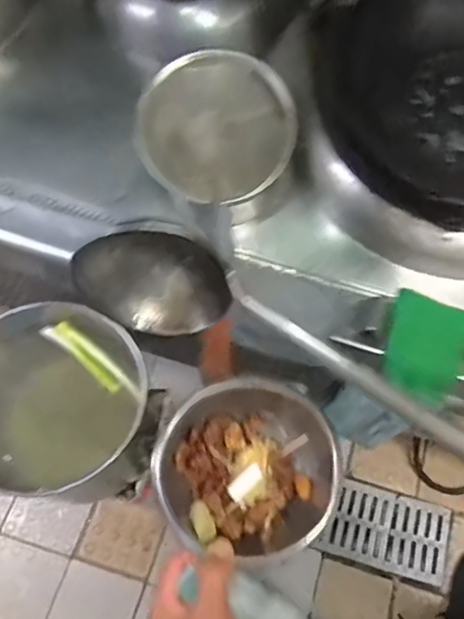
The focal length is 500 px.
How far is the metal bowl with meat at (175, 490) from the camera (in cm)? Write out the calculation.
Edges: (251, 376), (251, 571)
Physical span ≈ 18.4 cm
Span in the image = 571 - 376 = 195 px
Distance from the camera = focal length · physical span / span in the image = 500 · 18.4 / 195 = 47.2 cm
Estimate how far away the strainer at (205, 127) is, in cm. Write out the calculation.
Edges: (135, 127), (297, 127)
Physical span ≈ 24.9 cm
Span in the image = 297 - 135 = 162 px
Distance from the camera = focal length · physical span / span in the image = 500 · 24.9 / 162 = 76.9 cm
